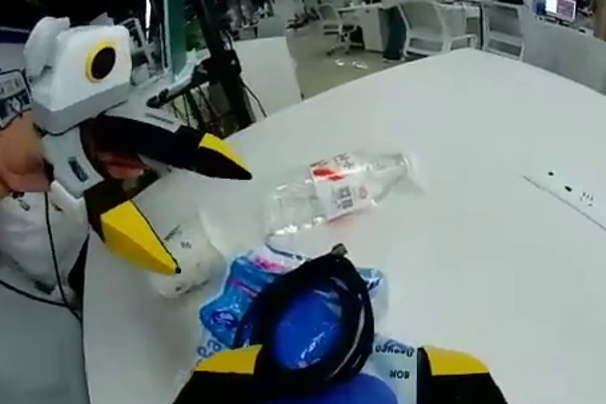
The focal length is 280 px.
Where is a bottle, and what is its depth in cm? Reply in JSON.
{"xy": [342, 184], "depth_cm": 25.7}
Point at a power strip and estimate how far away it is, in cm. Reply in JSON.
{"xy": [565, 191], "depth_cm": 25.6}
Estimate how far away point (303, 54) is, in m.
4.03
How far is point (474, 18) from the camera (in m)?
2.47
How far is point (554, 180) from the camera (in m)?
0.27
